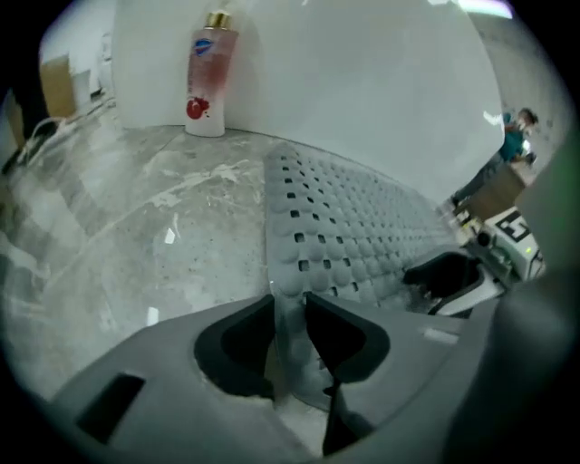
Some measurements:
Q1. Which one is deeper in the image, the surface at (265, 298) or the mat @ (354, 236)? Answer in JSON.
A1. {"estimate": "mat @ (354, 236)"}

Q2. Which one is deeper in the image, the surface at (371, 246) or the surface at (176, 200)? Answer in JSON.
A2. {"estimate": "surface at (371, 246)"}

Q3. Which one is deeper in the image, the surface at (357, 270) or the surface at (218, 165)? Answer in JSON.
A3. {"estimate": "surface at (218, 165)"}

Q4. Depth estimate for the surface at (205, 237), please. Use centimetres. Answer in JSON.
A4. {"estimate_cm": 11.4}

